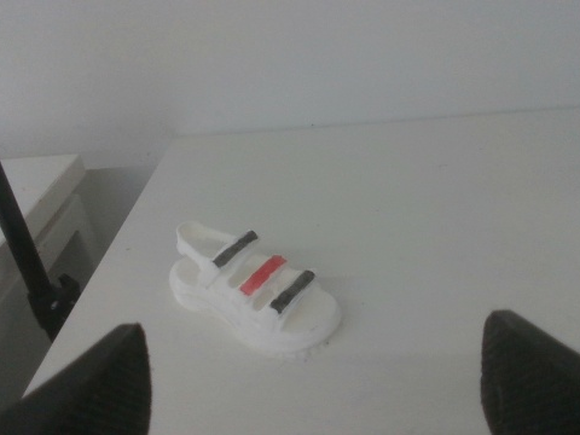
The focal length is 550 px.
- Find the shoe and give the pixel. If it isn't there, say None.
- (257, 290)
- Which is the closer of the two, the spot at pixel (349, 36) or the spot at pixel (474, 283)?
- The spot at pixel (474, 283)
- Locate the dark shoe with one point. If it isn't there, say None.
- None
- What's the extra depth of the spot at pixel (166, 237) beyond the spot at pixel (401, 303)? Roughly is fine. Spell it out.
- Twelve centimetres
